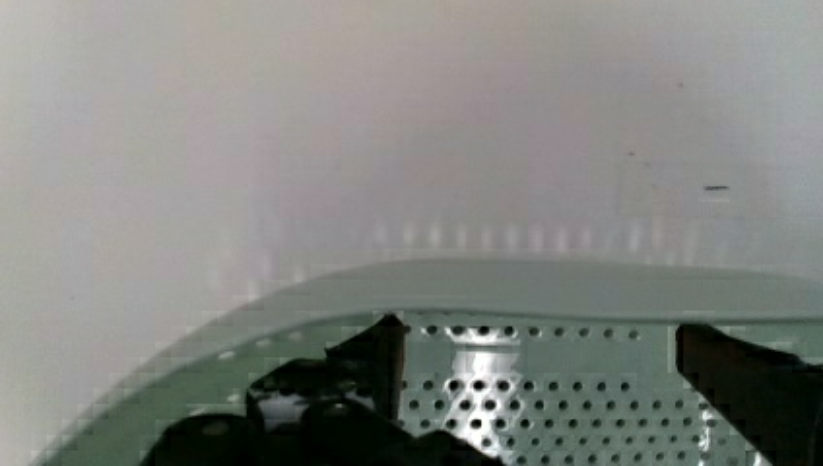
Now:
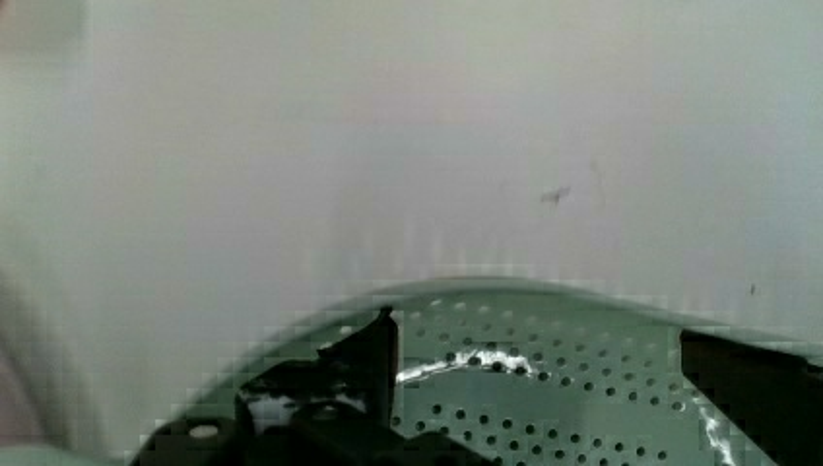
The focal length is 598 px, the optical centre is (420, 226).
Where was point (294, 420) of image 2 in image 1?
on the gripper
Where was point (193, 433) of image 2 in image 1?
on the gripper
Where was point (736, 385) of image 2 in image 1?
on the gripper
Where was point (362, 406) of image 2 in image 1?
on the gripper
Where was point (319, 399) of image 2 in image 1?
on the gripper
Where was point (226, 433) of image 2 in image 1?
on the gripper
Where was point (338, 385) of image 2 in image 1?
on the gripper
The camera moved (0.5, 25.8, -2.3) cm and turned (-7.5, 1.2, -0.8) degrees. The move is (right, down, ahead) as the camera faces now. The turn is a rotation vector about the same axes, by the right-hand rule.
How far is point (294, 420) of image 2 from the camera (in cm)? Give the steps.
Match in image 1: it moves with the camera, so can't triangulate
Depth by eye ~ 10.5 cm
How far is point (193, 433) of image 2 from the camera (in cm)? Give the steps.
Match in image 1: it moves with the camera, so can't triangulate
Depth by eye ~ 9.6 cm
